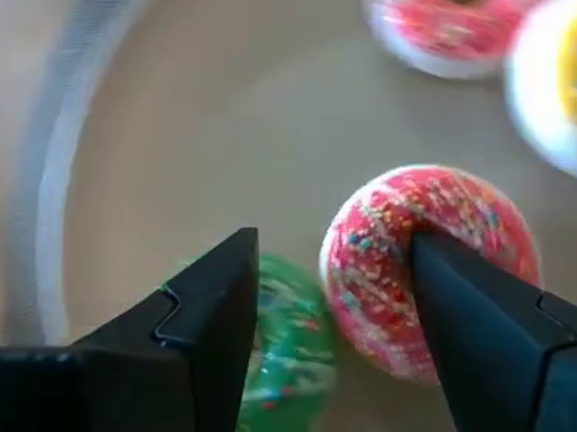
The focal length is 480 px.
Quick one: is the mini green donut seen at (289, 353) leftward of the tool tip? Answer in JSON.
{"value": true}
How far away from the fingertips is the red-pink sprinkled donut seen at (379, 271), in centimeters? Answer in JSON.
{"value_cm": 0.9}
